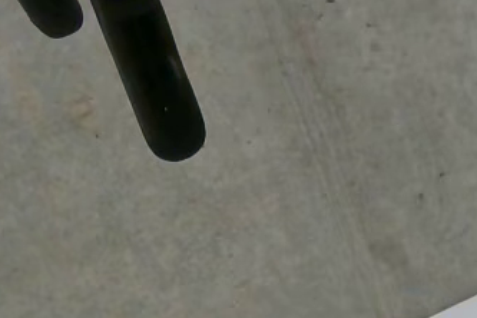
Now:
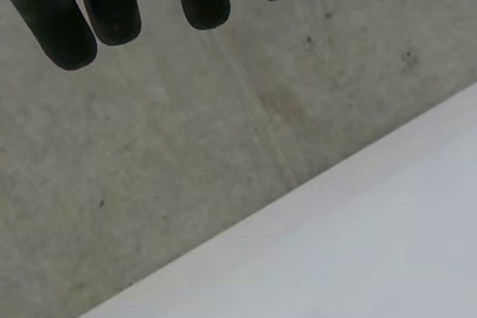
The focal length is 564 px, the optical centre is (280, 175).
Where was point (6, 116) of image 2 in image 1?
[143, 247]
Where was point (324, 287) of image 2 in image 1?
out of view
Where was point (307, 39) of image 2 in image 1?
[419, 195]
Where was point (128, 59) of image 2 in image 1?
[255, 203]
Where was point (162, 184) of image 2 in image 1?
out of view
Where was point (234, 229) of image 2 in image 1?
out of view
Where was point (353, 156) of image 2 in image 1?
[450, 309]
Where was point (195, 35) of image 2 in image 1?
[318, 185]
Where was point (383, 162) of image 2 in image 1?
out of view
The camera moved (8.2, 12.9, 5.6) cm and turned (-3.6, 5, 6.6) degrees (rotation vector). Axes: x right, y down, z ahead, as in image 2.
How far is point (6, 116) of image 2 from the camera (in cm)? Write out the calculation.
In image 1: (143, 247)
Lens distortion: small
With the camera's turn undone = (143, 247) rotated by (3.6, -5, -6.6) degrees = (98, 231)
Parallax in y = 231 - 116 = 115 px
Pixels from centre = 231 - 175 = 56 px
Depth = (focal length * move down - pixels from centre * move ahead) / parallax = (564 * 12.9 - 56 * 5.6) / 115 = (7275.6 - 313.6) / 115 = 6962 / 115 = 60.5 cm
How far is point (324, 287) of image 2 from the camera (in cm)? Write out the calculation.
In image 1: out of view, so can't triangulate
Depth ≈ 42.0 cm
